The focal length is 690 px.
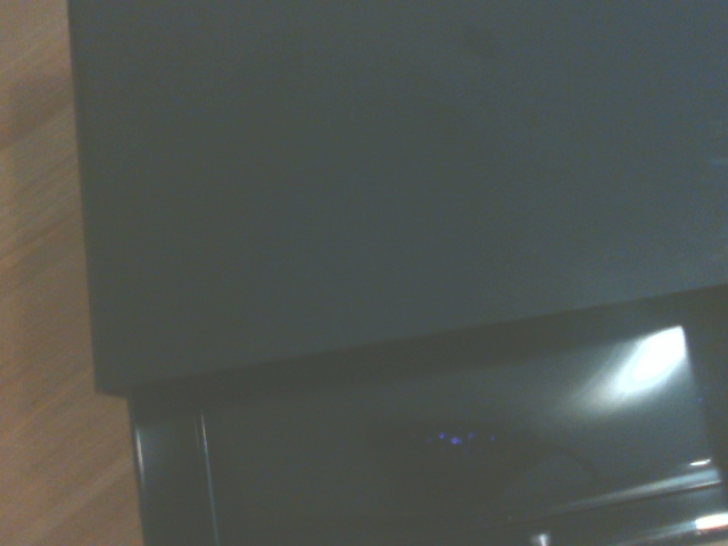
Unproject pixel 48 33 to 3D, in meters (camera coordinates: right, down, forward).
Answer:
(-0.148, -0.118, 0.329)

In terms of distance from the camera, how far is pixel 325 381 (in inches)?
10.31

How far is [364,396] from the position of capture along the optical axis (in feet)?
0.855

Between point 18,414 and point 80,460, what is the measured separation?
3.3cm

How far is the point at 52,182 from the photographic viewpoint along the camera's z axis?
313mm

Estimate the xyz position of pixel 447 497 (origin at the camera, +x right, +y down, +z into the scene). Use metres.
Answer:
(0.032, 0.080, 0.254)

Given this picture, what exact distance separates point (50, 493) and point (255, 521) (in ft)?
0.300

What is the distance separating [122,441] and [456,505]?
0.139 metres

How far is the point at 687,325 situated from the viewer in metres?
0.265

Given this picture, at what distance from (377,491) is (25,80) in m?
0.246

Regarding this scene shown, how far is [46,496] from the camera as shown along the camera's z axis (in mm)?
282

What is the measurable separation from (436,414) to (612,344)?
0.237 ft

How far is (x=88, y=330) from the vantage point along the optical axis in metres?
0.298

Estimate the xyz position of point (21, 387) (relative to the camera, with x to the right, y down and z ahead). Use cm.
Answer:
(-14.3, 4.5, 29.2)

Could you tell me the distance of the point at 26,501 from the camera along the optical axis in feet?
0.924

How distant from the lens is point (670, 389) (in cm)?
26.0

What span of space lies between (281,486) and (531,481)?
92 mm

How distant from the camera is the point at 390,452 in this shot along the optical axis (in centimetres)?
25.8
